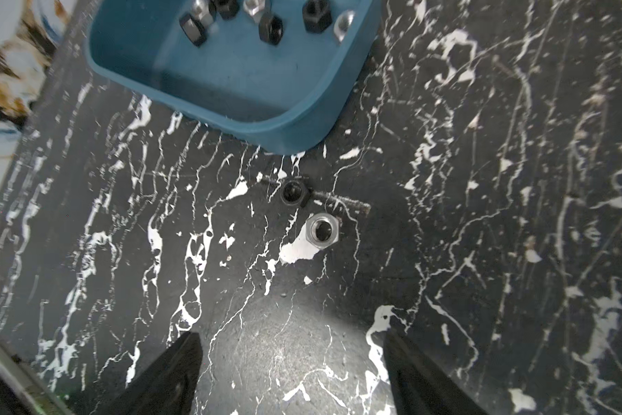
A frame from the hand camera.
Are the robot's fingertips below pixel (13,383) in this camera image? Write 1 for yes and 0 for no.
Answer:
0.
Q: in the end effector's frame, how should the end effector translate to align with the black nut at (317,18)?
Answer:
Go 1.9 centimeters right and 13.6 centimeters up.
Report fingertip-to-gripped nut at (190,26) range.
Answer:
Looks like 28.7 centimeters.
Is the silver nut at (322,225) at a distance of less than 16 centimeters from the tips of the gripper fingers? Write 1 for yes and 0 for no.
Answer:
1
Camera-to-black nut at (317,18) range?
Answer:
I'd estimate 19.4 centimeters.
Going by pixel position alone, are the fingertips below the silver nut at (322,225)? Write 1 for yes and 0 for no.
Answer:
1.
